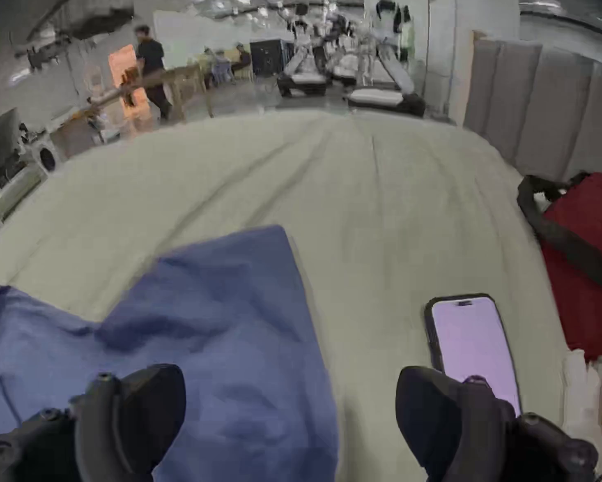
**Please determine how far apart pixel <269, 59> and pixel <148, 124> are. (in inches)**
190.9 inches

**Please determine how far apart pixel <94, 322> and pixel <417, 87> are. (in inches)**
171.1 inches

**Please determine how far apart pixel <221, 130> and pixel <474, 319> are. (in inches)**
27.1 inches

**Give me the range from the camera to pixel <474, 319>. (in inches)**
6.2 inches

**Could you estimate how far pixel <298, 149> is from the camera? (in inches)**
16.9 inches

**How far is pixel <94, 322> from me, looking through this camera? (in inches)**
6.7 inches

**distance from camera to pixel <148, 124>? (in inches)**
137.0 inches

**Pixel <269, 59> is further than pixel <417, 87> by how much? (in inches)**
123.0 inches

